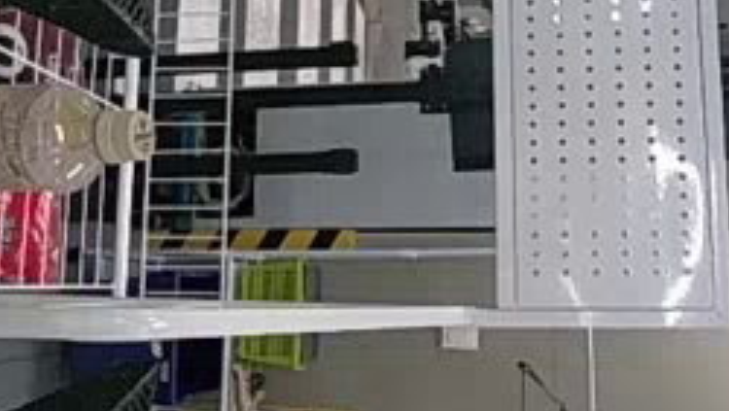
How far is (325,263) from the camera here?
2.29m

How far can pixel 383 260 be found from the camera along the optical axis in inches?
88.12

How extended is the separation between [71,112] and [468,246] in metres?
1.93

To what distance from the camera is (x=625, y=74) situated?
0.53 metres

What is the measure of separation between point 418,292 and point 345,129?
2.128ft

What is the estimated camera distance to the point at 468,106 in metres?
1.49

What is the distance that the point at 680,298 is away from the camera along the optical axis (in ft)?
1.66

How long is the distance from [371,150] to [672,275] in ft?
5.96

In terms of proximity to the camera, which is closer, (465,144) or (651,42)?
(651,42)

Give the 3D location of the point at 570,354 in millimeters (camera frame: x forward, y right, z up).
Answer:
(2058, 682, -493)

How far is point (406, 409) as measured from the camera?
2.15m

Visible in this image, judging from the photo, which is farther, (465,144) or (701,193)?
(465,144)

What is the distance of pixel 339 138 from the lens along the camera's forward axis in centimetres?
232.9

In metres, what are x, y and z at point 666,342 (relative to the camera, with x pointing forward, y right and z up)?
(2.026, 0.997, -0.453)

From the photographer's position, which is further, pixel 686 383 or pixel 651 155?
pixel 686 383

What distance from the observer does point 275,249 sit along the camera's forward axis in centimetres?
227.9

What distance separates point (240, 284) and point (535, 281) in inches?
61.55

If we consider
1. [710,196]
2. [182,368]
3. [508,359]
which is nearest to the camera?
[710,196]

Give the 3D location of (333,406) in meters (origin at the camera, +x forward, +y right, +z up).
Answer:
(2.212, -0.103, -0.700)

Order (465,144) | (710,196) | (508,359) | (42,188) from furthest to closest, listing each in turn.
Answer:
(508,359) > (465,144) > (710,196) > (42,188)

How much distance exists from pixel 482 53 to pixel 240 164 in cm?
76.7

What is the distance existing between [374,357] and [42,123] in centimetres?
193.5

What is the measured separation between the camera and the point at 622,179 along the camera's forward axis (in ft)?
1.72
